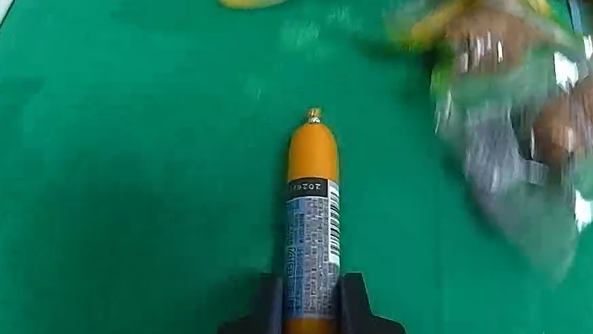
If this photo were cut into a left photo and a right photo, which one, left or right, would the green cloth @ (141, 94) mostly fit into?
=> Left.
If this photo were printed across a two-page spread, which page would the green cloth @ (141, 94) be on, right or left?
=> Left.
